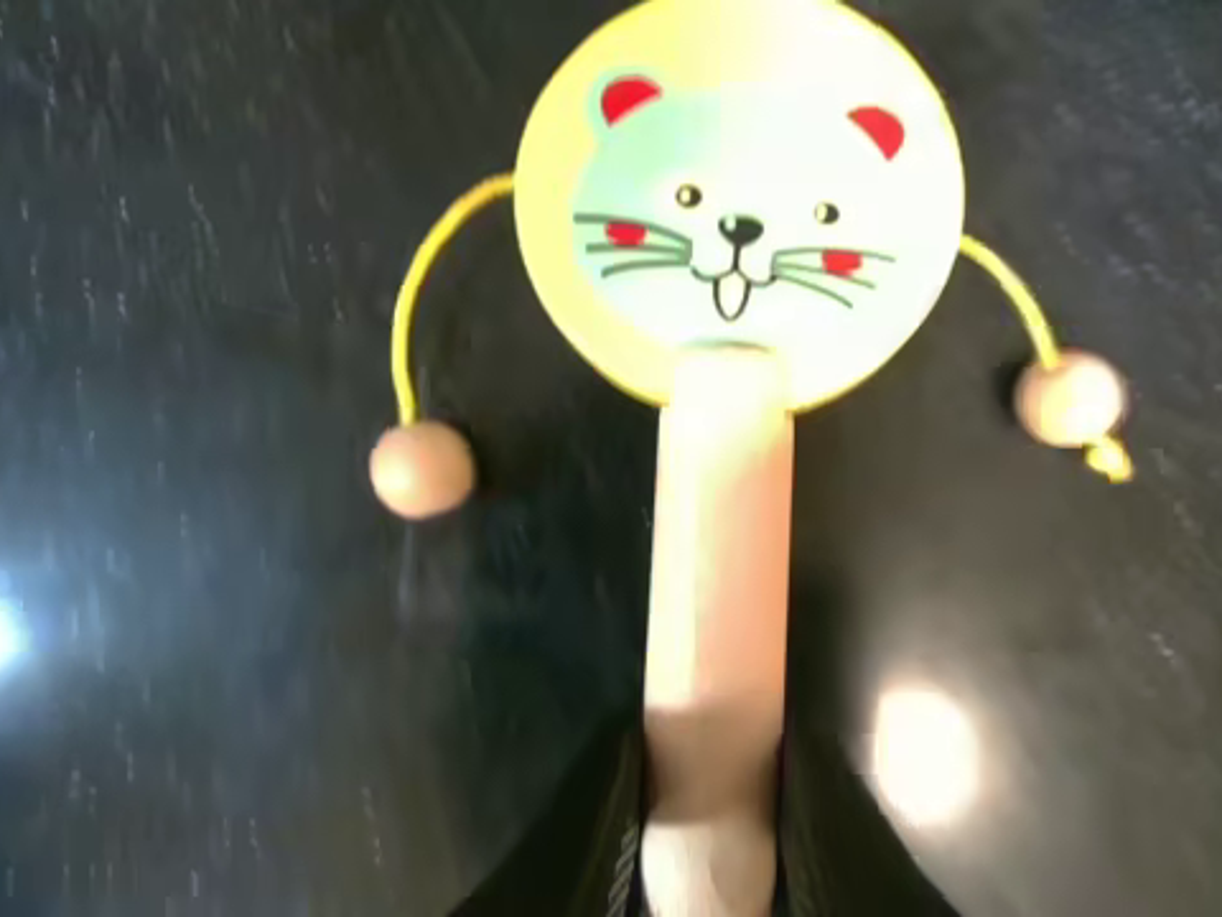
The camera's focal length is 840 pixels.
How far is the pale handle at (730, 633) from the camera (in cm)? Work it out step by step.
Real size ≈ 1.4 cm
Edges: (649, 630), (784, 635)
Size in pixels = √((784 − 649)² + (635 − 630)²) = 135 px
Depth = focal length × real size ÷ size in pixels = 840 × 1.4 ÷ 135 = 8.7 cm
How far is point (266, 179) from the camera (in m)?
0.105
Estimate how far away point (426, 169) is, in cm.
10.6
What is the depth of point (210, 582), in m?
0.107
